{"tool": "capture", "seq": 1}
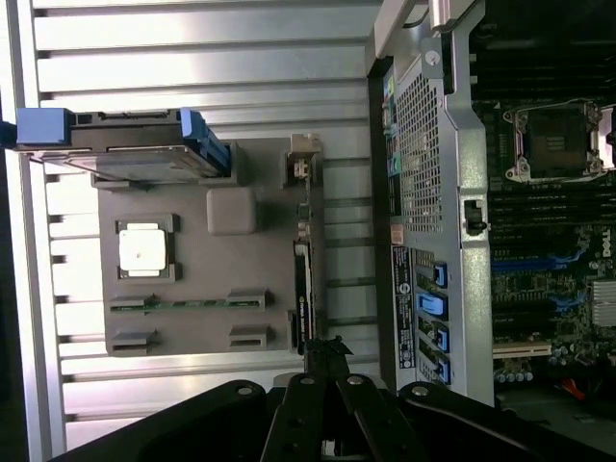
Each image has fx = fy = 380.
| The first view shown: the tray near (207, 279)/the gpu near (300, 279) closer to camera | gpu |
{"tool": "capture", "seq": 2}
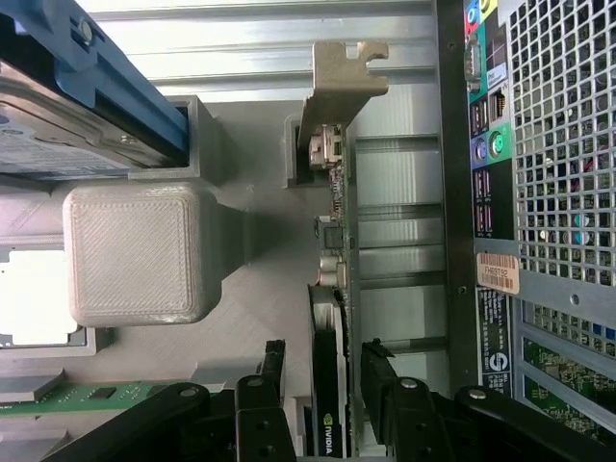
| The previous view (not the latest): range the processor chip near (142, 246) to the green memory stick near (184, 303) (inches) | 2.6 |
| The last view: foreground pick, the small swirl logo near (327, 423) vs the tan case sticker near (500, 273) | small swirl logo |
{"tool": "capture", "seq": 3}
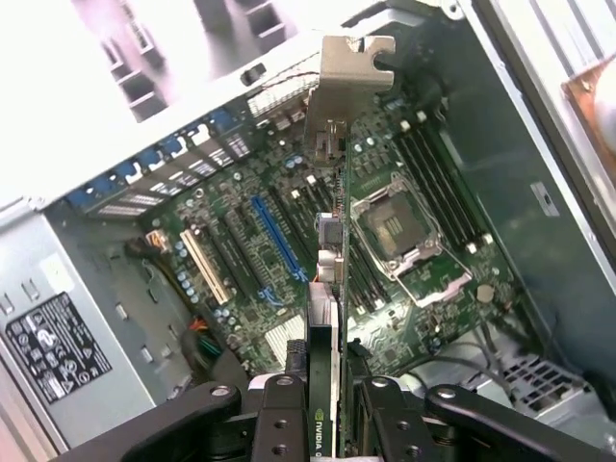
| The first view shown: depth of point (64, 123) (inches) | 8.4 |
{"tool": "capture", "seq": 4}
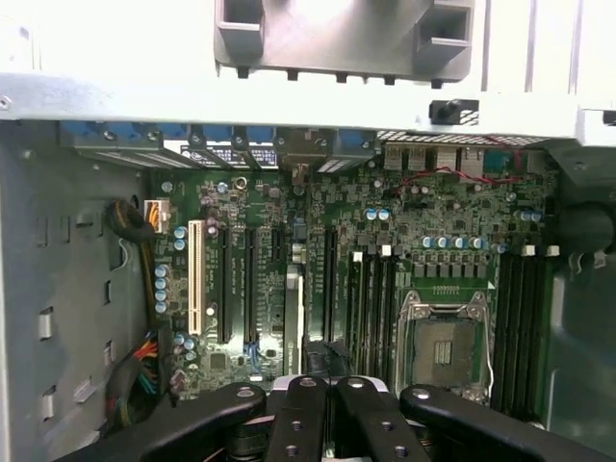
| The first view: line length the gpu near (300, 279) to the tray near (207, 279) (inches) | 4.7 |
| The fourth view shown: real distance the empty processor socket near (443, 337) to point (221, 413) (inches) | 10.1 |
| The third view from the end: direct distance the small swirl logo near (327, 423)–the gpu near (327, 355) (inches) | 1.0 |
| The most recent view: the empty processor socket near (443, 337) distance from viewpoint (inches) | 12.1 |
